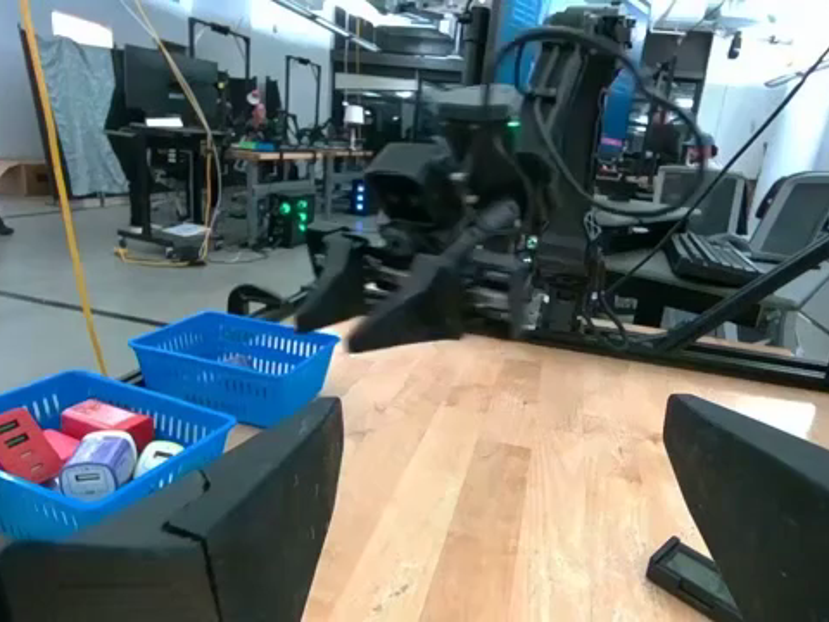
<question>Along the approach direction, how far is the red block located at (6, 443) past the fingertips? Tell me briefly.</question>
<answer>Roughly 171 mm ahead of the tips.</answer>
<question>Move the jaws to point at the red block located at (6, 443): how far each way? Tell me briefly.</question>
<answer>Just 261 mm left and 117 mm down.</answer>
